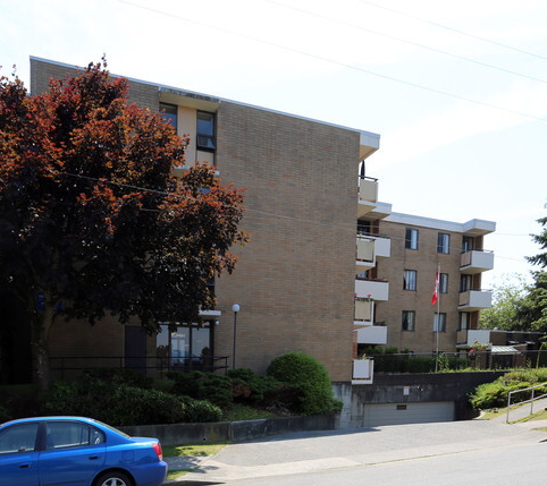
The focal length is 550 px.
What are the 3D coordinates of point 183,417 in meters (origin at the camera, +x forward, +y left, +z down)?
(14.44, 2.39, 4.63)

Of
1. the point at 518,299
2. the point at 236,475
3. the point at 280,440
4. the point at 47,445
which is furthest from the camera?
the point at 518,299

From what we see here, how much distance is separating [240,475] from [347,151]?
15831 mm

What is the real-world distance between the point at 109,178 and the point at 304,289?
10.4 m

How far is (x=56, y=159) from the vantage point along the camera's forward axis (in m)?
12.8

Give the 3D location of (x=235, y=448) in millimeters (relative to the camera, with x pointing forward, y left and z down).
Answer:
(13889, 967, 5226)

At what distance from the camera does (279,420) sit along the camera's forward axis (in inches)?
651

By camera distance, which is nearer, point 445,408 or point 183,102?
point 183,102

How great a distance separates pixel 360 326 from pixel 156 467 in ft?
59.5

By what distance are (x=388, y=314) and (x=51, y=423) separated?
29.5 metres

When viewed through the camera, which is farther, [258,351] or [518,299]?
[518,299]

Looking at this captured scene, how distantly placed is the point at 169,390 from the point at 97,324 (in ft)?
12.7

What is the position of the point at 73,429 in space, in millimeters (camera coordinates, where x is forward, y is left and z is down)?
(8123, 3022, 2825)

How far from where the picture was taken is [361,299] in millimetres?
24980

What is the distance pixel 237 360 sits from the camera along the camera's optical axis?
810 inches

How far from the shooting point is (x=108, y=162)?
43.9 ft

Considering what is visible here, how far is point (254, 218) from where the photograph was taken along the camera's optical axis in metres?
21.4

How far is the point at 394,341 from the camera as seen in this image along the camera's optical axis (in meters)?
35.3

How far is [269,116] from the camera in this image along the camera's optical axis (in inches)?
870

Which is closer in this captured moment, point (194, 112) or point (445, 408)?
point (194, 112)

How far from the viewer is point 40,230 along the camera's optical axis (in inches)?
482

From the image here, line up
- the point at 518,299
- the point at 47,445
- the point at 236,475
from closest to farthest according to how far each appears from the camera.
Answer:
the point at 47,445
the point at 236,475
the point at 518,299

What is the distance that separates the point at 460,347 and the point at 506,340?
961 cm
